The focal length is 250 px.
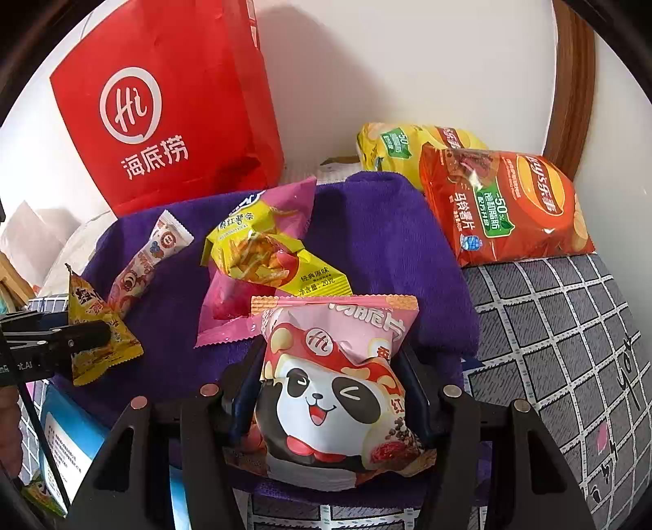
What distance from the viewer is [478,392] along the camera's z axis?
11.6 cm

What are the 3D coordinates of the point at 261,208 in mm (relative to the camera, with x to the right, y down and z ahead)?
(-39, -38, 131)

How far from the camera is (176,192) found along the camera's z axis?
0.719 ft

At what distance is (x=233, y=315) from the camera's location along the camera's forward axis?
0.477 ft

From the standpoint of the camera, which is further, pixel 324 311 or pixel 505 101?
pixel 505 101

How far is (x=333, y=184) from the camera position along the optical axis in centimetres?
19.9

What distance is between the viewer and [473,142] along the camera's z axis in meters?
0.226

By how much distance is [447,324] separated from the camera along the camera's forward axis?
11.0 centimetres

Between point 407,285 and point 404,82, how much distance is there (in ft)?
0.918

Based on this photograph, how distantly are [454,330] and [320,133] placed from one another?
299mm

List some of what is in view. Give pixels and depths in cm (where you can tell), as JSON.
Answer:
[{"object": "red paper bag", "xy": [162, 102], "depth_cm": 14.0}, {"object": "orange chips bag", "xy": [505, 203], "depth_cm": 15.5}, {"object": "yellow chips bag", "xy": [407, 147], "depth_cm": 21.3}, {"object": "blue packet", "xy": [69, 440]}, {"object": "checked grey cloth", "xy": [571, 347]}, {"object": "red-and-white stick packet", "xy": [150, 261], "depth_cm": 16.9}]

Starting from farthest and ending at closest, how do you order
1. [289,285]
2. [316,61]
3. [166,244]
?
[316,61], [166,244], [289,285]

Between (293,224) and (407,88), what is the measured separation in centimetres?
26.8

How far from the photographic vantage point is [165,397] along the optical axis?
0.410ft

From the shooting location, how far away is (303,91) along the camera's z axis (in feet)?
0.823

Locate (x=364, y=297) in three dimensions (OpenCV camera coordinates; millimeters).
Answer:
(15, 9, 113)

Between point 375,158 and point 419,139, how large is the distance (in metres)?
0.055

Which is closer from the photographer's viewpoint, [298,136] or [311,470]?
[311,470]
